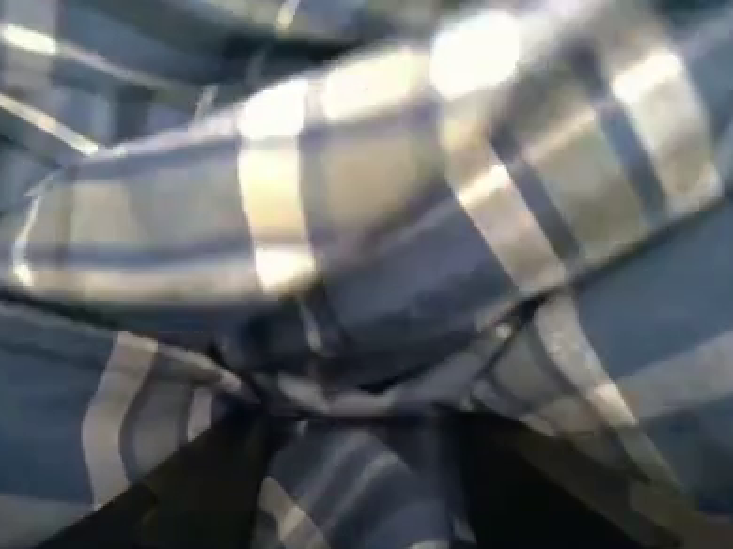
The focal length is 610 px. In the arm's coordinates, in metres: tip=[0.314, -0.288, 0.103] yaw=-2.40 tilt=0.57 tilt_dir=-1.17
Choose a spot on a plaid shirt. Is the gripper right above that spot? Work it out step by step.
Plaid shirt: pixel (346, 442)
Spot straight below the gripper: (365, 441)
Offset right in the picture ≈ -0.008 m
Offset up in the picture ≈ 0.000 m
Picture right, in the arm's axes = (cos(yaw), sin(yaw)) = (cos(-2.40), sin(-2.40)) = (-0.737, -0.675)
Picture up, in the arm's axes = (-sin(yaw), cos(yaw)) = (0.675, -0.737)
Move = offset right * picture right + offset up * picture up = -0.008 * (-0.737, -0.675) + 0.000 * (0.675, -0.737) = (0.006, 0.005) m
New position = tip + move = (0.314, -0.288) + (0.006, 0.005) = (0.320, -0.283) m
Length of the move = sqrt(0.006^2 + 0.005^2) = 0.008 m
Lined up (within 0.02 m)? 0.008 < 0.02, so yes
